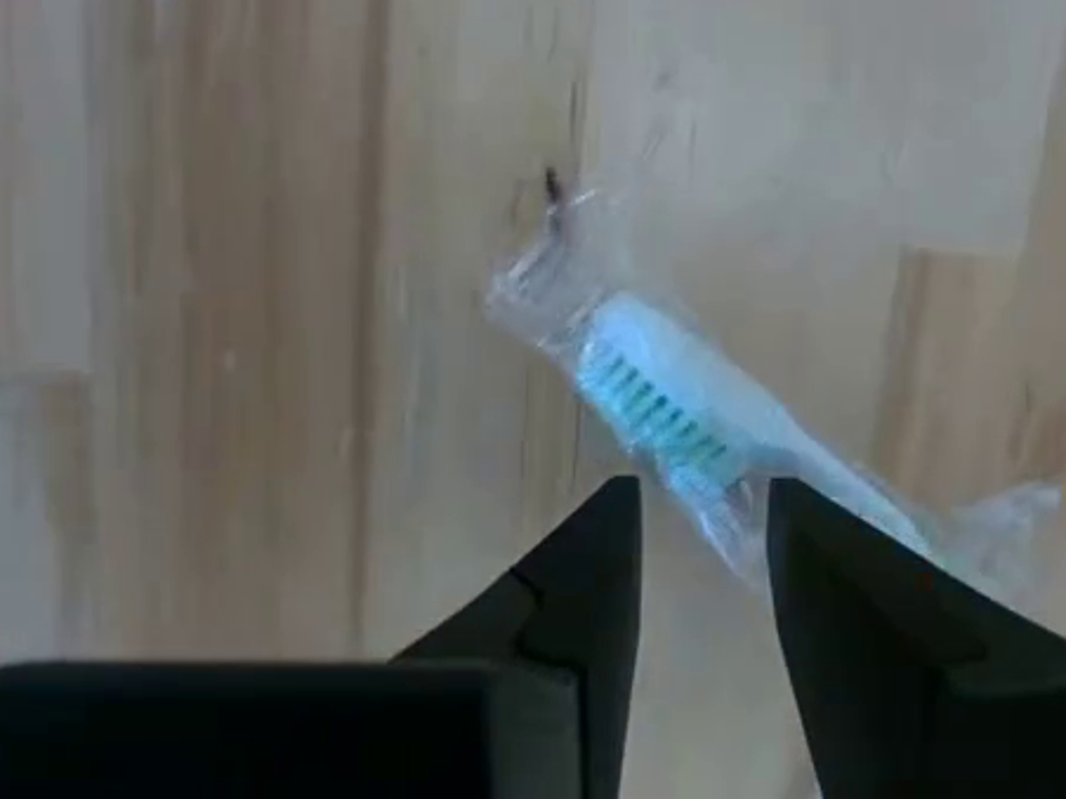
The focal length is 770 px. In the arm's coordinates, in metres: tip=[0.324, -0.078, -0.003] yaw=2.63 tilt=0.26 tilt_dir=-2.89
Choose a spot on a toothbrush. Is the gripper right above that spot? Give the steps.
Toothbrush: at (656, 399)
Spot straight below the gripper: (696, 497)
Offset right in the image ~ -0.007 m
Offset up in the image ~ 0.015 m
Image right, in the arm's axes = (cos(yaw), sin(yaw)) = (cos(2.63), sin(2.63)) = (-0.872, 0.490)
Image up, in the arm's axes = (-sin(yaw), cos(yaw)) = (-0.490, -0.872)
Move = offset right * image right + offset up * image up = -0.007 * (-0.872, 0.490) + 0.015 * (-0.490, -0.872) = (-0.001, -0.017) m
Goal = tip + move = (0.324, -0.078) + (-0.001, -0.017) = (0.323, -0.095) m
Length of the move = sqrt((-0.001)**2 + (-0.017)**2) = 0.017 m
Lined up (within 0.02 m)? 0.017 < 0.02, so yes
